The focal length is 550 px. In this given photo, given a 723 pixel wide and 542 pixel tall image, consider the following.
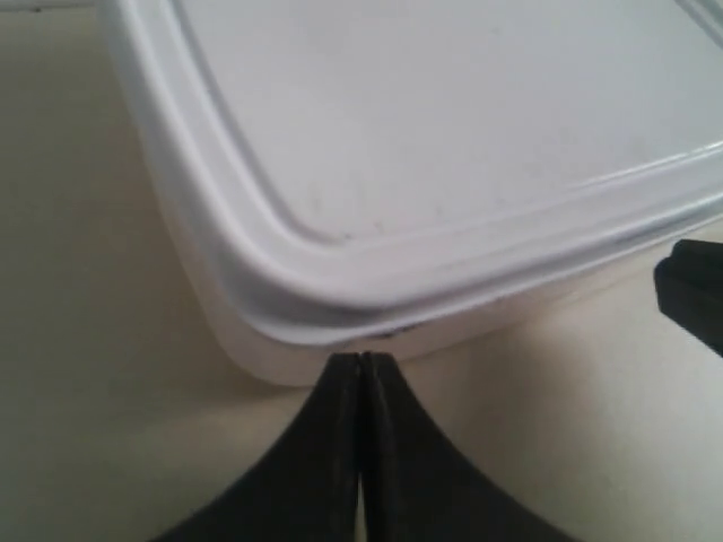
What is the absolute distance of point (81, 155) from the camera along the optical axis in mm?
170

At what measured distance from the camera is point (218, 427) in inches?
5.47

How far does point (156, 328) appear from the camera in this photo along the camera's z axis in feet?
0.485

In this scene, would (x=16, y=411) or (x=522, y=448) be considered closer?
(x=16, y=411)

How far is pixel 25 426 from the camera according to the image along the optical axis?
0.128 m

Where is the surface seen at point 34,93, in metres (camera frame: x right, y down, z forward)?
(-0.102, -0.048, 0.177)

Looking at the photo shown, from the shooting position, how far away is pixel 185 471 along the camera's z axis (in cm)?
13.2

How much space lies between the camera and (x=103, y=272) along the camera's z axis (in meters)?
0.152

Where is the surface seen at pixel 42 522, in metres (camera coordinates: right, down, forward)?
(-0.068, 0.059, 0.120)

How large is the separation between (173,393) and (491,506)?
9.7cm

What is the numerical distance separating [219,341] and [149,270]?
1.13 inches

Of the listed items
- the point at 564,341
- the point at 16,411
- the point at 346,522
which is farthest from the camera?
the point at 564,341

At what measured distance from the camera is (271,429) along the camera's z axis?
0.466 ft

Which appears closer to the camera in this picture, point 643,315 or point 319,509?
point 319,509

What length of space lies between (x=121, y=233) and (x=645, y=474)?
0.545ft

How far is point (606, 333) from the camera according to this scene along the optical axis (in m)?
0.186

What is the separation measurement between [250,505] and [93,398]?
3.45 inches
